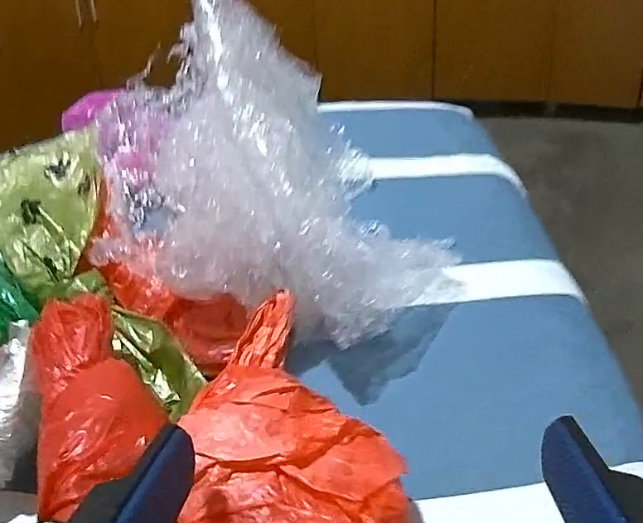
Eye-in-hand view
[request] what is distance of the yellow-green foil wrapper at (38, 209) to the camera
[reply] Approximately 8.8 in.
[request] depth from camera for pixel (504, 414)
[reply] Approximately 7.1 in.
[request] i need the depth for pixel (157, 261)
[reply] Approximately 8.2 in.
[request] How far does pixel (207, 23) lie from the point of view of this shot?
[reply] Approximately 8.9 in.
